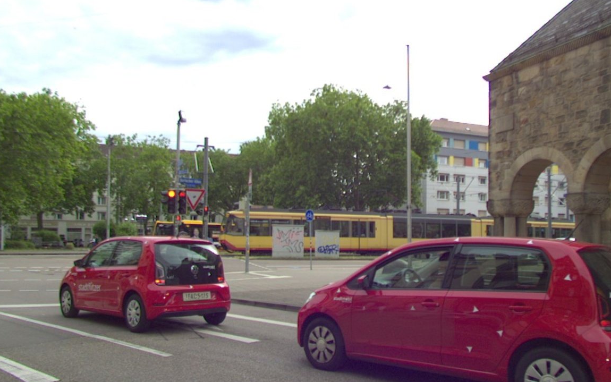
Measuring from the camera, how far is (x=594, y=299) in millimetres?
3994

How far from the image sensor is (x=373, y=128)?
213ft

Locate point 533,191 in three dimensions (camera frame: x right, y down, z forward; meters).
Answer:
(7.55, 0.00, 17.36)

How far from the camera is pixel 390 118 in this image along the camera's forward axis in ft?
228

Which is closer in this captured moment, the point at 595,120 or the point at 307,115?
the point at 595,120

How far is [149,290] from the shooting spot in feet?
25.5

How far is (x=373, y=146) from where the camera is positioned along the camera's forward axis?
6865 cm

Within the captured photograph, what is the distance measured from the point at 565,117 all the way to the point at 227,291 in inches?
448

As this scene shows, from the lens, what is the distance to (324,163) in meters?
64.1

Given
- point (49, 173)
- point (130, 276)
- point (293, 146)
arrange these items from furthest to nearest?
point (293, 146), point (49, 173), point (130, 276)

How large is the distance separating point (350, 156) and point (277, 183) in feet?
32.4

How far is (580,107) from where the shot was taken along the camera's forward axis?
48.2 feet

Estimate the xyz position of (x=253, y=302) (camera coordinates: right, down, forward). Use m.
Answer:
(-1.18, 2.47, 11.97)

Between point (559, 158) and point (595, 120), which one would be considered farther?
point (559, 158)

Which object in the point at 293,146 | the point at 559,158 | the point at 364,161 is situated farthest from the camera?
the point at 364,161

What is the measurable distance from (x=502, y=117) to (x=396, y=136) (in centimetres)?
4720

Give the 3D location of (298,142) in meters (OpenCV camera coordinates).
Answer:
(-0.76, -5.44, 62.53)

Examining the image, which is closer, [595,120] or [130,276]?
[130,276]

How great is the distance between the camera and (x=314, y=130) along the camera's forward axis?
200 ft

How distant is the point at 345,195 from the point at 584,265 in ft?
231

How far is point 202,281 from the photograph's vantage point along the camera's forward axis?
27.2 feet

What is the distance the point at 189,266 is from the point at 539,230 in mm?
5356

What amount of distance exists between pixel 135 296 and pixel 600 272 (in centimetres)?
623
